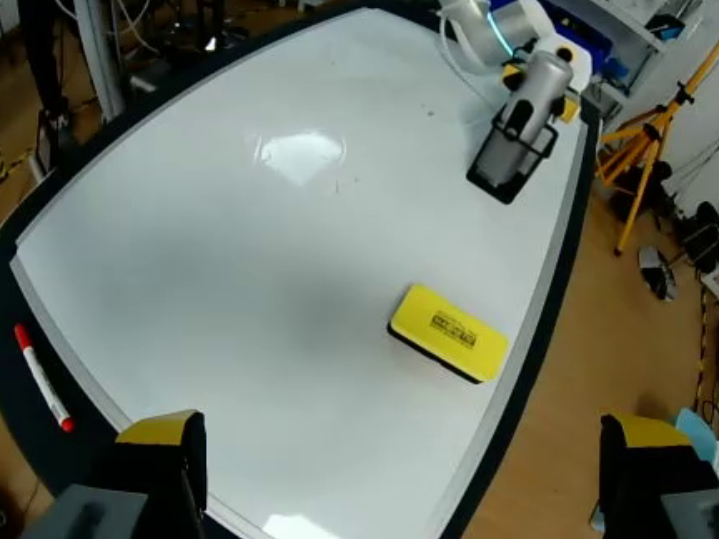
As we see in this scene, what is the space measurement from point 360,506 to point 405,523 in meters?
0.04

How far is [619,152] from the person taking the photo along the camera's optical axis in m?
1.51

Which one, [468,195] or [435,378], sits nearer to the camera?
[435,378]

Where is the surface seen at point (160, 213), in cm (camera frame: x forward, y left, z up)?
(35.0, 22.8, 6.2)

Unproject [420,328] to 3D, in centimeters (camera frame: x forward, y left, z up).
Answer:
(30.6, -5.3, -5.3)

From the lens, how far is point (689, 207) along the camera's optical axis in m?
1.74

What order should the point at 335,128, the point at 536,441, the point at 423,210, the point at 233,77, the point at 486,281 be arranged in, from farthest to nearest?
the point at 536,441 > the point at 233,77 > the point at 335,128 > the point at 423,210 > the point at 486,281

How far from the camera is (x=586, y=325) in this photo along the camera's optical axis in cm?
127.5

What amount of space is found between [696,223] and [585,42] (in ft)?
3.54

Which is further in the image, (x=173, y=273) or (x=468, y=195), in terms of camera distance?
(x=468, y=195)

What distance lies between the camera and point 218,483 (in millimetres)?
240

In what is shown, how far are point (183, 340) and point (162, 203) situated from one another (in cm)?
16.6

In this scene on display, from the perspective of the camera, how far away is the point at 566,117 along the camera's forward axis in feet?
1.01

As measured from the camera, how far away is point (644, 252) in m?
1.53

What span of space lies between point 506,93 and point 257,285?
1.882ft

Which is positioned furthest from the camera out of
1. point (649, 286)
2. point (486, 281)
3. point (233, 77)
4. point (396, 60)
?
point (649, 286)

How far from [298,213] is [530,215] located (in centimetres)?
29.8

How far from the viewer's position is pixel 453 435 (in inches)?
11.30

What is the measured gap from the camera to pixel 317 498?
0.25 metres

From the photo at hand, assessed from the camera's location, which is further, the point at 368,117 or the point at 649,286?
the point at 649,286

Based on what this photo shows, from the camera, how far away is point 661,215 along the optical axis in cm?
175.4

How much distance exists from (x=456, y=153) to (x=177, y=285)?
390mm

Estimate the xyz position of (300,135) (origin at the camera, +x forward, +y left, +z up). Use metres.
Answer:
(0.431, 0.080, 0.173)
